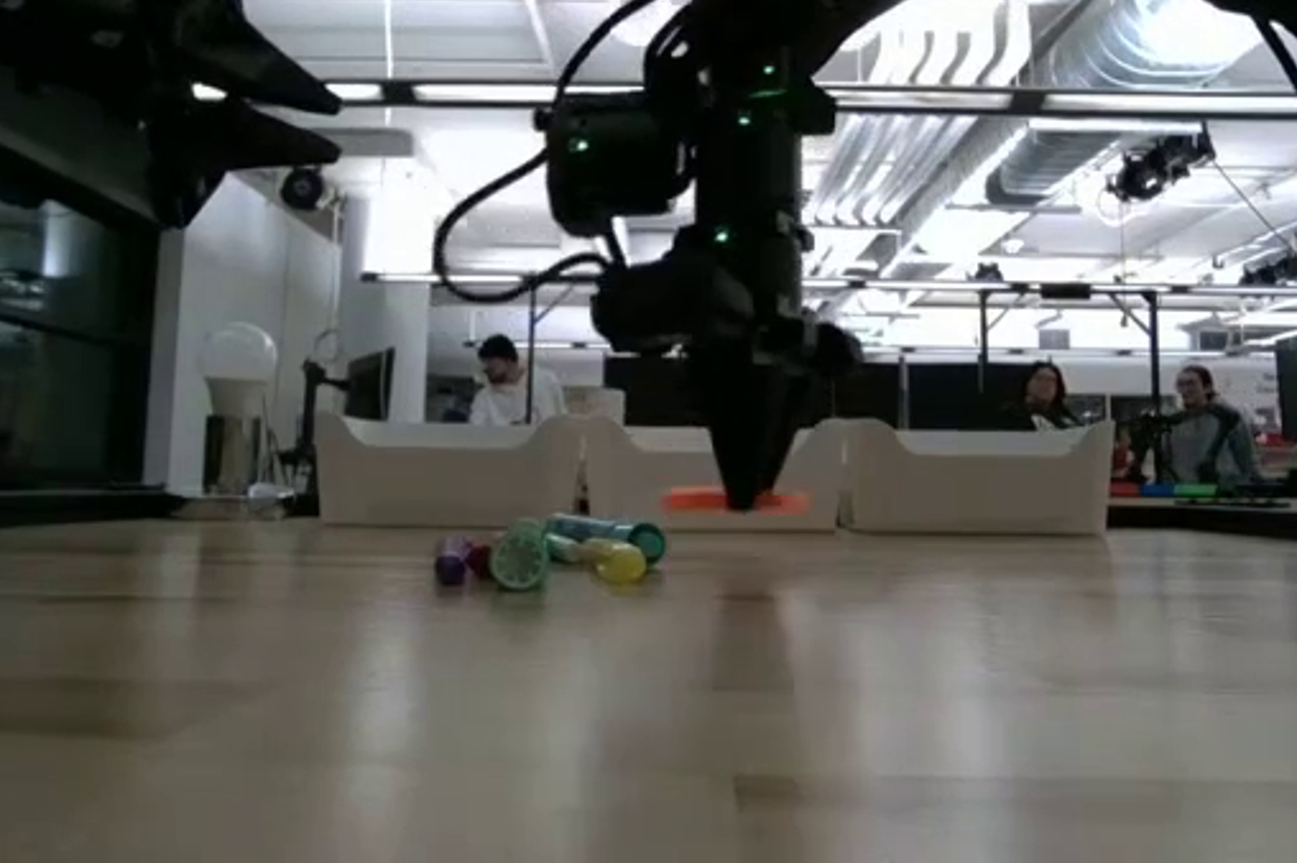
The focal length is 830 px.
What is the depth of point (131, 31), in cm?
39.3
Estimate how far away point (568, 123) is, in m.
0.430
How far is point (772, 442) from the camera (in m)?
0.413
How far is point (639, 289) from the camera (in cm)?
36.2
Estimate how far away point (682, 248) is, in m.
0.431
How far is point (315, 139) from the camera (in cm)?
44.9
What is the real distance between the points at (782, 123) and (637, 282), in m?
0.108
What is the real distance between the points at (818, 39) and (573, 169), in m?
0.147
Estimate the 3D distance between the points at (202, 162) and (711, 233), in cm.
26.8
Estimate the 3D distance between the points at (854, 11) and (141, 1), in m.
0.347
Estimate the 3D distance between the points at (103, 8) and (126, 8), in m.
0.009
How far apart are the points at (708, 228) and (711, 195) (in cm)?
1.7
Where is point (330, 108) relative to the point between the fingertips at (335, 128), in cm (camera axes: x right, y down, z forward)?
0.4, -0.5, -1.7
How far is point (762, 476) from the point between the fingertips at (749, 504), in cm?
1.9
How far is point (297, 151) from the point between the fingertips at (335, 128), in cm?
2.4
